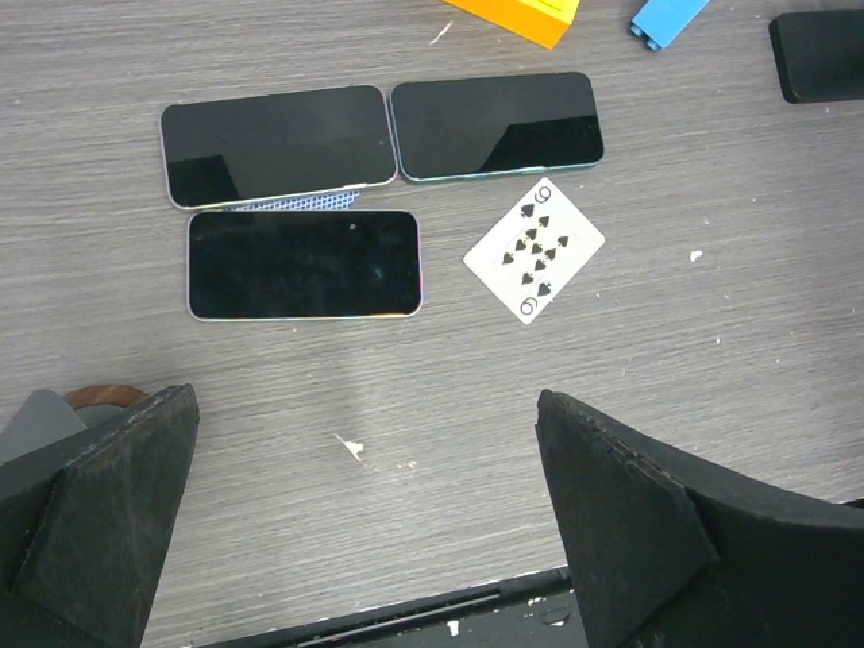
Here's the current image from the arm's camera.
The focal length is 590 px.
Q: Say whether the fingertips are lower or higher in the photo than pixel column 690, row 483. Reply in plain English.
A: The fingertips are higher in the photo.
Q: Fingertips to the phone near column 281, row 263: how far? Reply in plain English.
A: The distance separating the phone near column 281, row 263 from the fingertips is 23.3 cm.
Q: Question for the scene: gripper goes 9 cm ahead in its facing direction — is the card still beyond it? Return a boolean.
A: true
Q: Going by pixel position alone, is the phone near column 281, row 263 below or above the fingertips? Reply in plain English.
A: The phone near column 281, row 263 appears above the fingertips in the image.
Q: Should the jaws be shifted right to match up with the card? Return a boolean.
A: true
